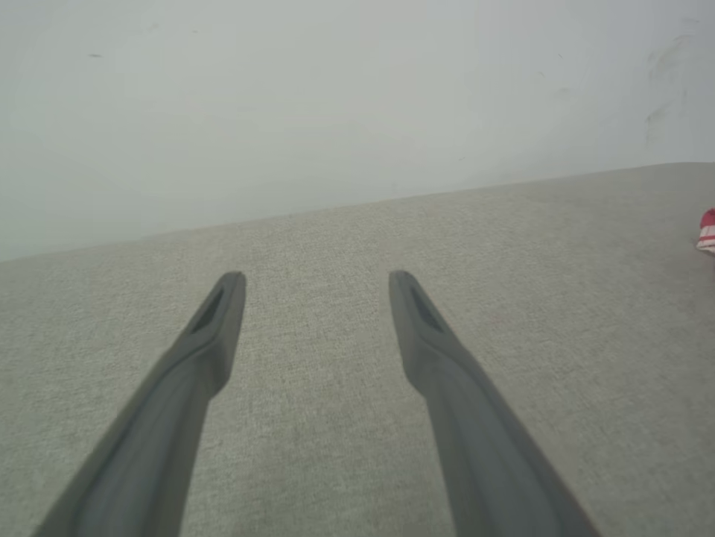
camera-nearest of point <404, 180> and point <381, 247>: point <381, 247>
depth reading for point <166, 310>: 24.6 cm
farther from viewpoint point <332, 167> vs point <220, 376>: point <332, 167>
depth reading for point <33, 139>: 40.9 cm
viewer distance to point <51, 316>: 24.5 cm
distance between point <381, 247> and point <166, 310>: 17.3 cm
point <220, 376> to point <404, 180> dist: 53.3 cm
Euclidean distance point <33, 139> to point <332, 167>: 39.0 cm
